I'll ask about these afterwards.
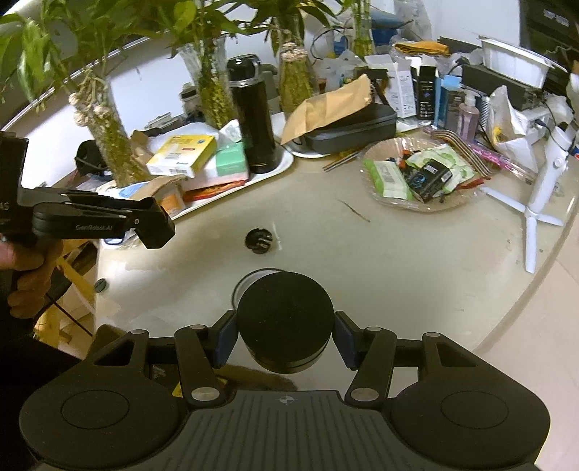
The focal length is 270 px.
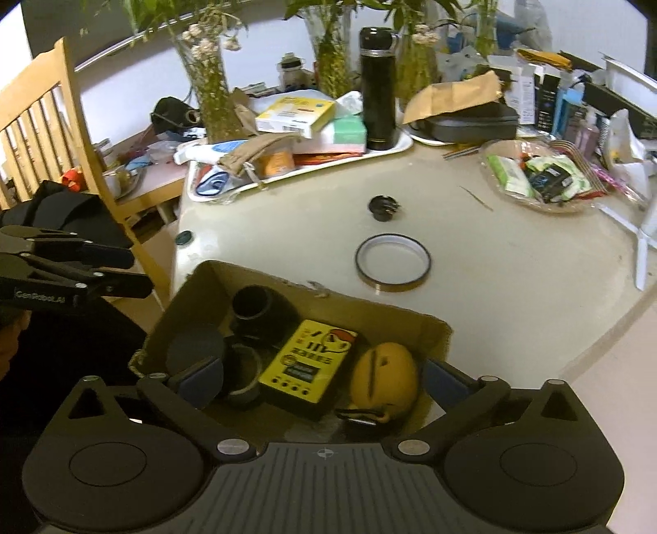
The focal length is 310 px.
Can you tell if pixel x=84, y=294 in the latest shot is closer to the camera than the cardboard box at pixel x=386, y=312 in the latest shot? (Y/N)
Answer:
Y
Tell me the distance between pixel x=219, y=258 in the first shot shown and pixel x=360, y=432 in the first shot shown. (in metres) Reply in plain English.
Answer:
The 3D distance between pixel x=219, y=258 in the first shot shown and pixel x=360, y=432 in the first shot shown comes to 0.379 m.
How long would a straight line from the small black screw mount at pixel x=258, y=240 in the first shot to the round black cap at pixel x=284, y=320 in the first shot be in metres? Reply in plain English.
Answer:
The small black screw mount at pixel x=258, y=240 in the first shot and the round black cap at pixel x=284, y=320 in the first shot are 0.267 m apart.
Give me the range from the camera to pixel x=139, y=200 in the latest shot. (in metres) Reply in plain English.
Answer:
The distance between the lens and pixel x=139, y=200 in the latest shot is 0.749 m.
